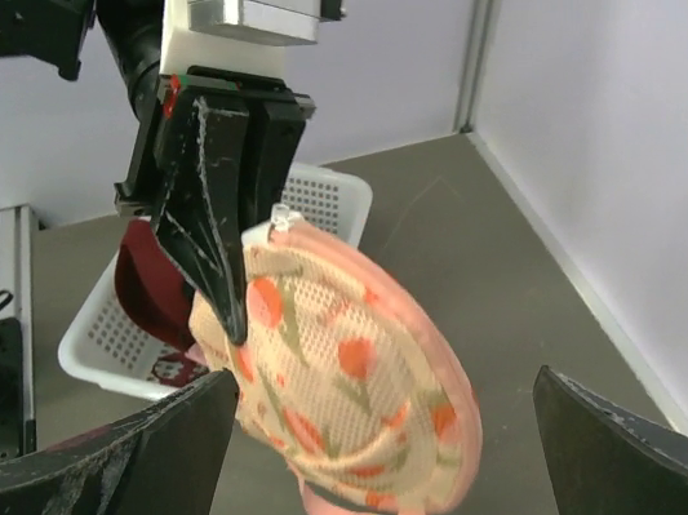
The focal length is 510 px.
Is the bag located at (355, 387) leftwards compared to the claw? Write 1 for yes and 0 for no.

1

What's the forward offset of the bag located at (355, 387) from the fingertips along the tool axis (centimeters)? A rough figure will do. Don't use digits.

five centimetres

